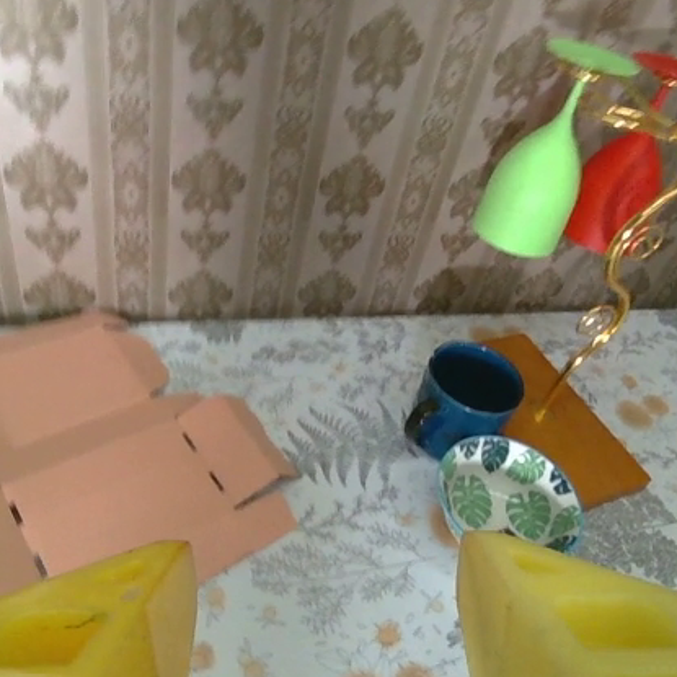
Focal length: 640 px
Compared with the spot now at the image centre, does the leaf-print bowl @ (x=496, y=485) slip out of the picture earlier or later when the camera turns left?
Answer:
earlier
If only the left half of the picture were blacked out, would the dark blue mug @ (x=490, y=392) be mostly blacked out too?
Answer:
no
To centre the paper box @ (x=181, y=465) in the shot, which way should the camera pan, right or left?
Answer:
left
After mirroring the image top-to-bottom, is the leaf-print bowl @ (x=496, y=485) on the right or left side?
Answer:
right
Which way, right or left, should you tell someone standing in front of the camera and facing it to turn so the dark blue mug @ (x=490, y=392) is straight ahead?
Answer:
left
